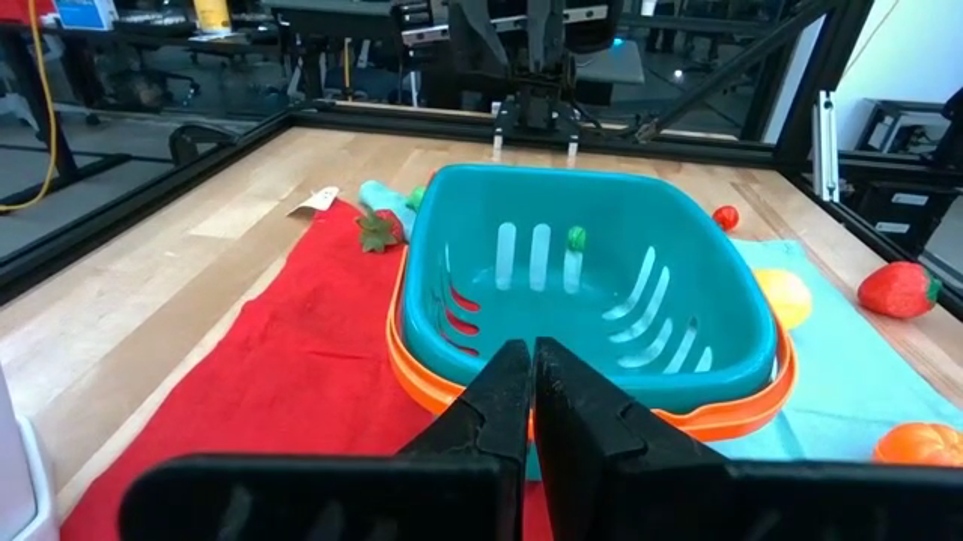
Input: If the red cloth near (292, 391) were shoved to the left across the picture, would it head toward the middle or the edge?
Output: the edge
Input: For someone looking through this camera's viewfinder, is the small teal plastic basket near (647, 299) on their left or right?
Output: right
